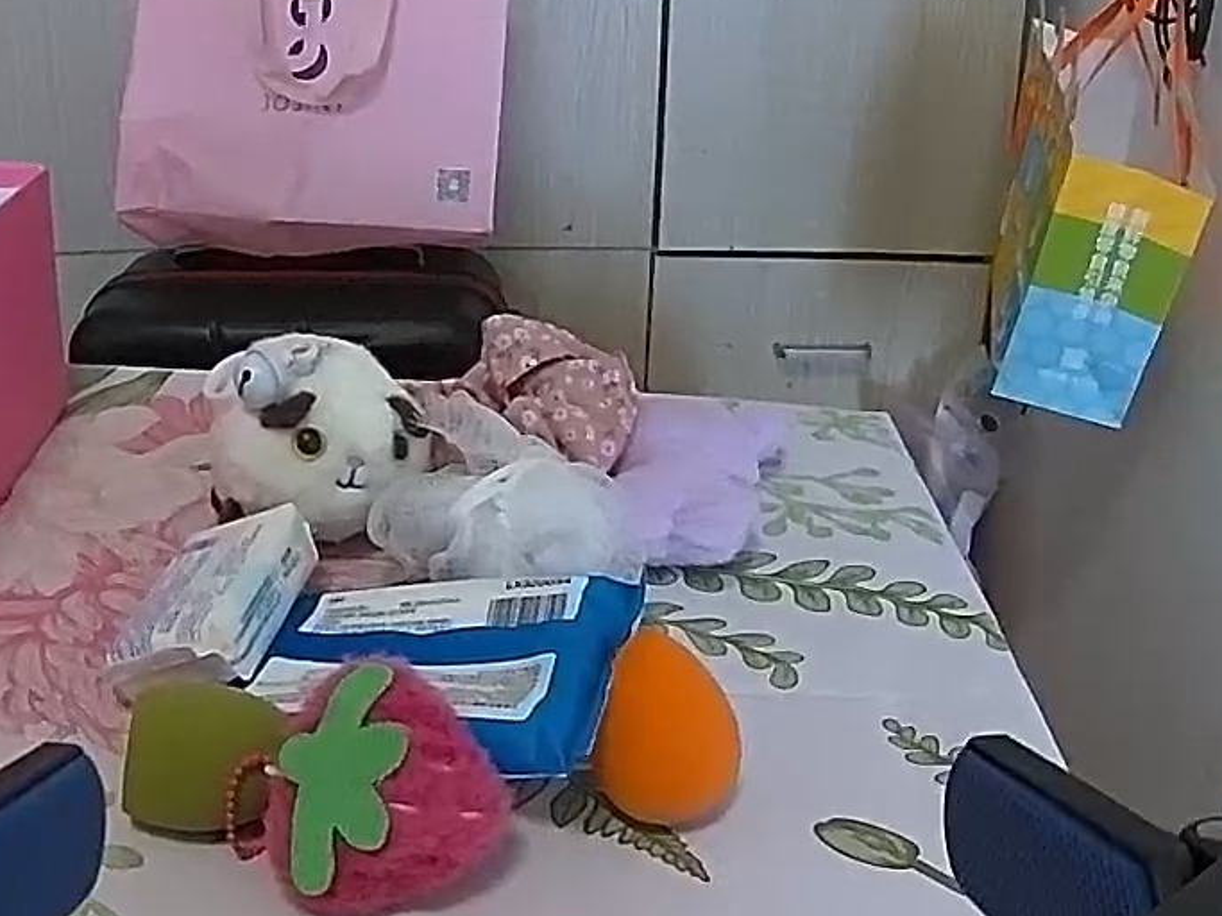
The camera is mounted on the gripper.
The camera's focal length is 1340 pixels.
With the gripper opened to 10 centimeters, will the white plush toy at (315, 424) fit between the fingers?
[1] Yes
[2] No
1
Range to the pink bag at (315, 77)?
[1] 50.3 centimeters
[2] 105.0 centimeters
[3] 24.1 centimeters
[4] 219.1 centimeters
2
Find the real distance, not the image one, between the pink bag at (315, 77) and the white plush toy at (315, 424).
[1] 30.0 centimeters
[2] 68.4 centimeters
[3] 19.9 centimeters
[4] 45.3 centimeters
2
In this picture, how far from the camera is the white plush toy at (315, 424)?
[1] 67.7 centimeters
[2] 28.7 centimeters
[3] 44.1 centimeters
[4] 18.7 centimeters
3
